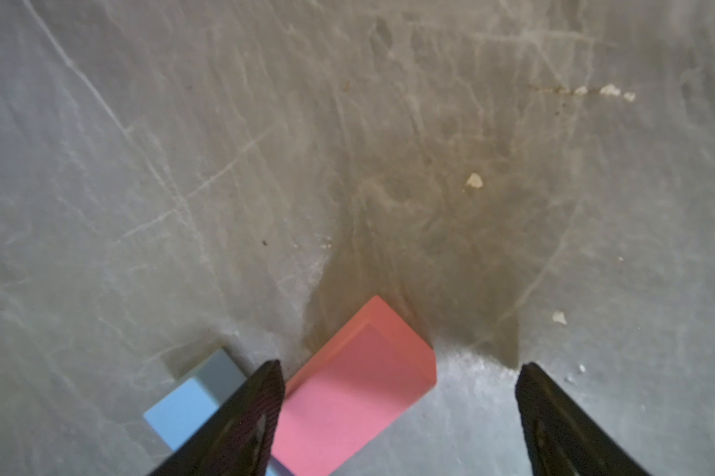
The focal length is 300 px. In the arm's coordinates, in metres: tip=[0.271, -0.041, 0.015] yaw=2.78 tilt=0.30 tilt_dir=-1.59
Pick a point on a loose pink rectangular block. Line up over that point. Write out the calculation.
Loose pink rectangular block: at (352, 396)
Going straight down, the gripper lands at: (393, 379)
Offset right in the image ≈ -0.013 m
Offset up in the image ≈ -0.005 m
Image right, in the arm's axes = (cos(yaw), sin(yaw)) = (cos(2.78), sin(2.78)) = (-0.935, 0.354)
Image up, in the arm's axes = (-sin(yaw), cos(yaw)) = (-0.354, -0.935)
Move = offset right * image right + offset up * image up = -0.013 * (-0.935, 0.354) + (-0.005) * (-0.354, -0.935) = (0.014, 0.000) m
Target = tip + move = (0.271, -0.041) + (0.014, 0.000) = (0.285, -0.041) m
Distance to move = sqrt(0.014^2 + 0.000^2) = 0.014 m
Lined up to begin with (within 0.02 m)? 0.014 < 0.02, so yes
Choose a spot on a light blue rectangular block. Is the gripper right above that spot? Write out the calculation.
Light blue rectangular block: at (184, 409)
Going straight down, the gripper lands at: (393, 379)
Offset right in the image ≈ -0.072 m
Offset up in the image ≈ -0.016 m
Image right, in the arm's axes = (cos(yaw), sin(yaw)) = (cos(2.78), sin(2.78)) = (-0.935, 0.354)
Image up, in the arm's axes = (-sin(yaw), cos(yaw)) = (-0.354, -0.935)
Move = offset right * image right + offset up * image up = -0.072 * (-0.935, 0.354) + (-0.016) * (-0.354, -0.935) = (0.073, -0.011) m
Target = tip + move = (0.271, -0.041) + (0.073, -0.011) = (0.344, -0.052) m
Distance to move = sqrt(0.073^2 + (-0.011)^2) = 0.074 m
Lined up (within 0.02 m)? 0.074 >= 0.02, so no
